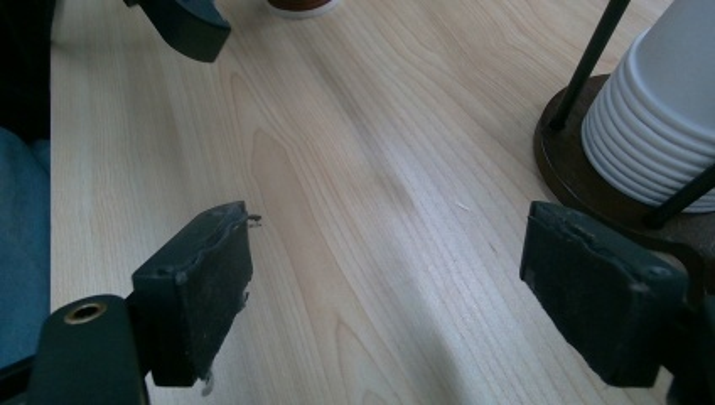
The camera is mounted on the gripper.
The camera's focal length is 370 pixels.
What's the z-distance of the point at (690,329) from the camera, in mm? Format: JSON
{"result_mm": 61}
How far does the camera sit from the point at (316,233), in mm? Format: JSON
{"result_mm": 187}
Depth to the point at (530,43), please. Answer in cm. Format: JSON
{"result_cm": 24.6}
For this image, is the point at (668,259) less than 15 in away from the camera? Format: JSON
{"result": true}
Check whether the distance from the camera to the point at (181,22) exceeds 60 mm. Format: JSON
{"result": true}
